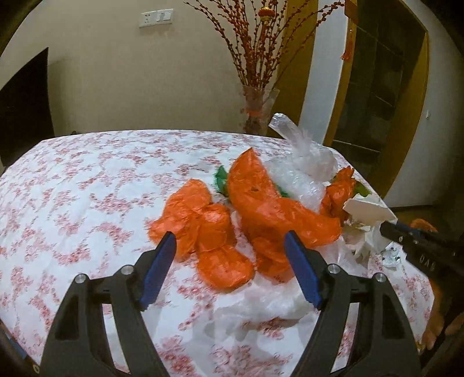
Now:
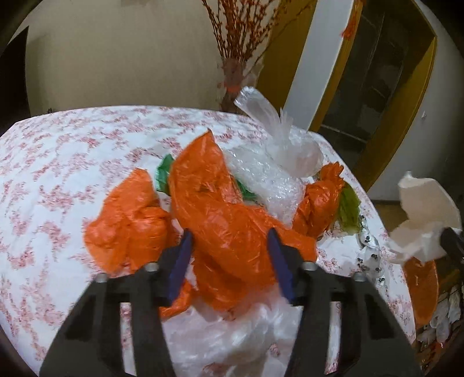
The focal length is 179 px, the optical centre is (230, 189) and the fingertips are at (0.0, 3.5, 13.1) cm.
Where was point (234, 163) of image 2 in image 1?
[272, 171]
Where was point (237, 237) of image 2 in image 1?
[285, 221]
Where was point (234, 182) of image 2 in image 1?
[274, 185]
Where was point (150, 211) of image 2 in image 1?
[215, 206]
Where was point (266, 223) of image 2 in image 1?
[302, 210]
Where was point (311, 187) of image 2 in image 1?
[330, 186]
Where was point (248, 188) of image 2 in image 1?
[283, 189]
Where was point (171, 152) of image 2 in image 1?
[215, 167]
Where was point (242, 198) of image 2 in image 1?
[281, 196]
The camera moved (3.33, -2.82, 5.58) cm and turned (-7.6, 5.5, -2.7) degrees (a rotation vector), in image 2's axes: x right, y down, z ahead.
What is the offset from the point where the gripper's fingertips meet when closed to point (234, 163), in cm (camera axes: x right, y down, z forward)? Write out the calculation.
Match in image 1: (272, 171)
Lens distortion: too large to triangulate
Estimated depth ≈ 19.0 cm
Right of the camera = (x - centre x) * depth / focal length = (234 - 230) * 19.0 / 179 = 0.4 cm
Down from the camera = (y - centre y) * depth / focal length = (163 - 189) * 19.0 / 179 = -2.8 cm
From the fingertips = (right, down, depth) - fingertips = (0.4, -2.8, 19.0) - (0.0, 3.5, 13.1) = (0.4, -6.3, 5.9) cm
Between the fingers? no
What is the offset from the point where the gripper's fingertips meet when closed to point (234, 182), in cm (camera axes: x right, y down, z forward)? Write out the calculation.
Match in image 1: (274, 185)
Lens distortion: small
Corrected for the turn = (274, 185) rotated by (7.6, -5.5, 2.7) degrees = (257, 163)
Disparity in x = 257 - 234 = 23 px
Pixels from centre = 257 - 230 = 27 px
Depth = (focal length * move right - pixels from centre * move ahead) / disparity = (179 * 3.33 - 27 * 5.58) / 23 = (596.07 - 150.66) / 23 = 445.41 / 23 = 19.4 cm
Right of the camera = (x - centre x) * depth / focal length = (234 - 230) * 19.4 / 179 = 0.4 cm
Down from the camera = (y - centre y) * depth / focal length = (182 - 189) * 19.4 / 179 = -0.8 cm
From the fingertips = (right, down, depth) - fingertips = (0.4, -0.8, 19.4) - (0.0, 3.5, 13.1) = (0.4, -4.3, 6.3) cm
Between the fingers? no
